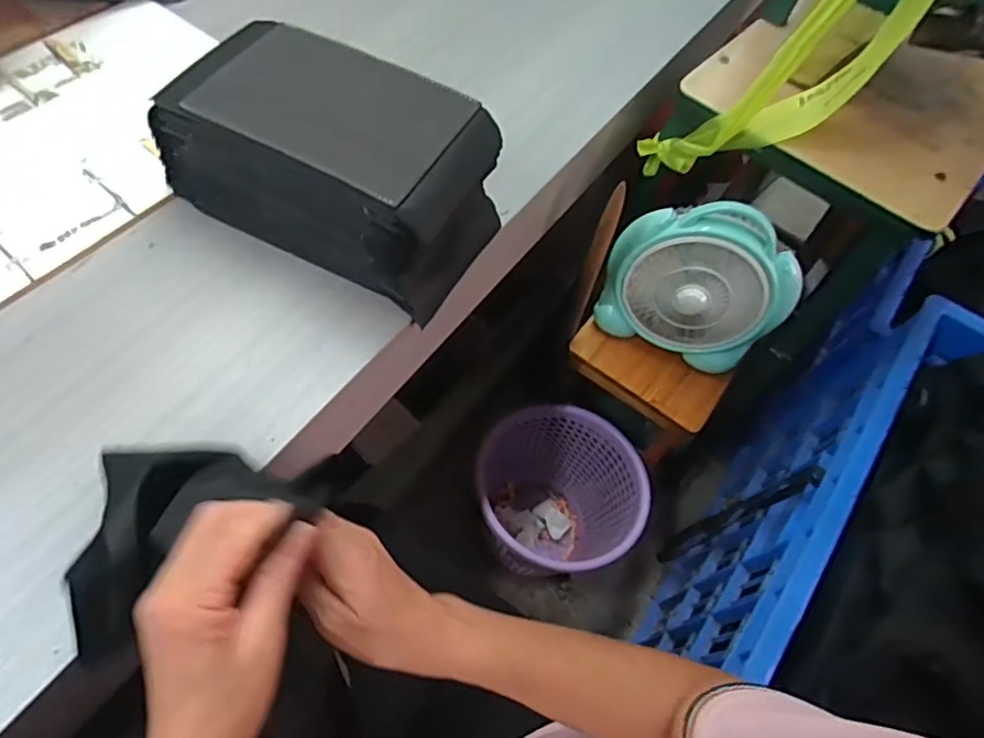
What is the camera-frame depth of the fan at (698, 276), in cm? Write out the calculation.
Edge pixels: (600, 291), (802, 291)
Physical span across the line of sight ~ 28.2 cm
Apparent span = 802 - 600 = 202 px
Focal length ~ 620 px
Depth = focal length * physical span / apparent span = 620 * 28.2 / 202 = 86.6 cm
